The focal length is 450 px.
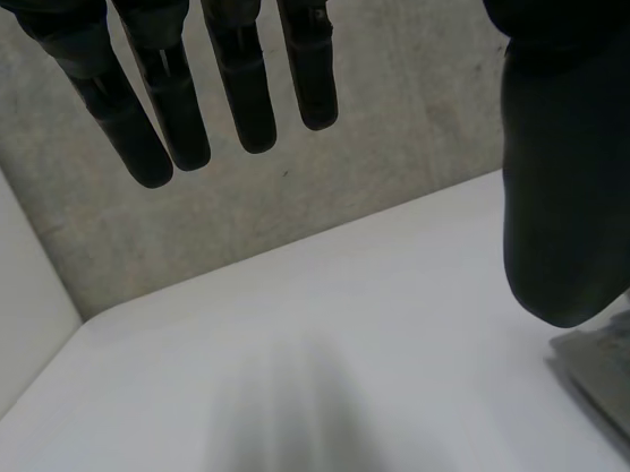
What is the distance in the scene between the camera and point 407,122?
25.32 inches

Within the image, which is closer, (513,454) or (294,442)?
(513,454)

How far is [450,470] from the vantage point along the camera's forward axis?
201 mm

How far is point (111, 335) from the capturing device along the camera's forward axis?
0.54 meters

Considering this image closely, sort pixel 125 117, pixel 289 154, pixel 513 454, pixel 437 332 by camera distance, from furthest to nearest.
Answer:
1. pixel 289 154
2. pixel 437 332
3. pixel 513 454
4. pixel 125 117

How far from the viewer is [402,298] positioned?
37.4cm

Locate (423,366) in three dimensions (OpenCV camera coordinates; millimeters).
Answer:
(68, 82, 278)

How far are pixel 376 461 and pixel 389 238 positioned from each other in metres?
0.34

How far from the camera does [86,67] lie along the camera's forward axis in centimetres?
11.1

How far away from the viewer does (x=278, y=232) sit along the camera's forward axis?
0.66 m

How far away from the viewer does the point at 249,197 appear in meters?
0.64

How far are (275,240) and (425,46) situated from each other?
344mm

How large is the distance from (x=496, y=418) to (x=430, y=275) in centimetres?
18.6

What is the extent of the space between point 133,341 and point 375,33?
499 millimetres

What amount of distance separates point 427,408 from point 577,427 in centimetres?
7.1

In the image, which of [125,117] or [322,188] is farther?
[322,188]

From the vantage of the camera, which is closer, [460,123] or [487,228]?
[487,228]

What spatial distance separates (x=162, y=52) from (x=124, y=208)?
54.8 cm

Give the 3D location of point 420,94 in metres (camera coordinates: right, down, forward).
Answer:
(0.150, -0.201, 0.635)

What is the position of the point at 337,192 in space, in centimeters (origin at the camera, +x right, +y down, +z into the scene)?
(3.2, -6.3, 65.7)

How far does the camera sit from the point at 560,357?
24.3 cm

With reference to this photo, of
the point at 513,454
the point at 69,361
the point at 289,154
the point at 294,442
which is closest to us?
the point at 513,454

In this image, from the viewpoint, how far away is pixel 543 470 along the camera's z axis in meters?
0.19
